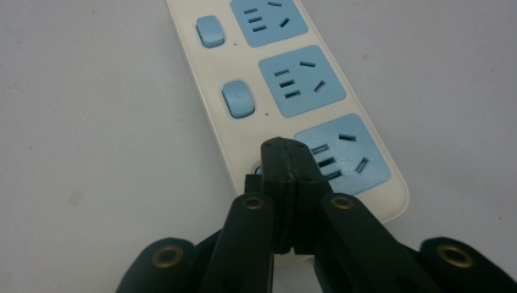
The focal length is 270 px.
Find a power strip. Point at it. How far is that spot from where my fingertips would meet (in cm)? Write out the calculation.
Where the fingertips would meet: at (279, 161), depth ~ 11.2 cm
Power strip: at (277, 93), depth ~ 12.6 cm
Ahead = object depth - fingertip depth = 12.6 - 11.2 = 1.4 cm
Right of the fingertips ~ 0.0 cm
Down from the fingertips ~ -3.2 cm
Distance = sqrt(ahead**2 + right**2 + down**2) = sqrt(1.4**2 + 0.0**2 + (-3.2)**2) = 3.5 cm
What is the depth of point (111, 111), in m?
0.150
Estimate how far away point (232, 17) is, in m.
0.141
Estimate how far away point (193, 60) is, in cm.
13.1
